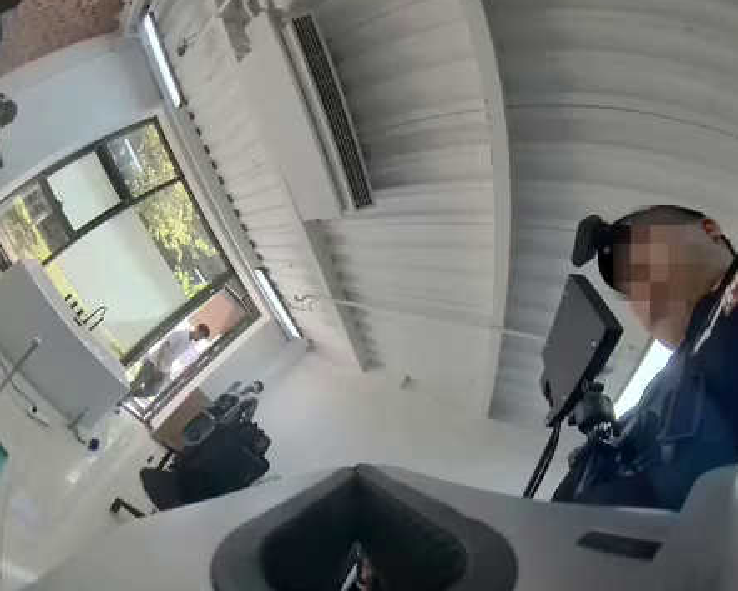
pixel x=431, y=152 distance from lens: 9.0 feet
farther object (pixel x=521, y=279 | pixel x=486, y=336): pixel x=486, y=336
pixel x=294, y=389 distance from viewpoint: 20.9 feet
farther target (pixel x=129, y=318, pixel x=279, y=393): pixel x=279, y=393
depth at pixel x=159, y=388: 16.4 feet
